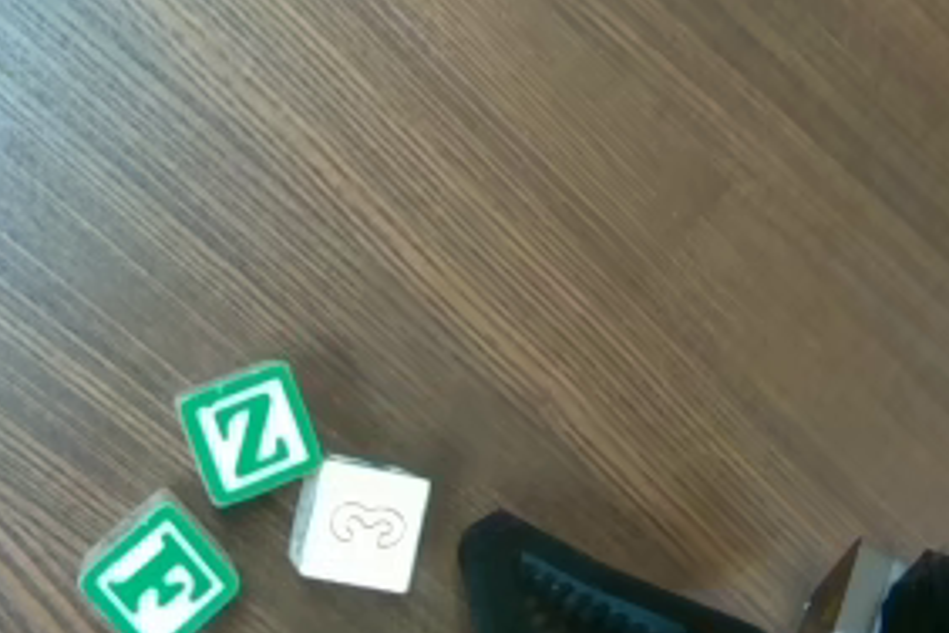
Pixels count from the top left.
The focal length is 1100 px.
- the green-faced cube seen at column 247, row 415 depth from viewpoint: 28.0 cm
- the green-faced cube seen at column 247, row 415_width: 2.9 cm
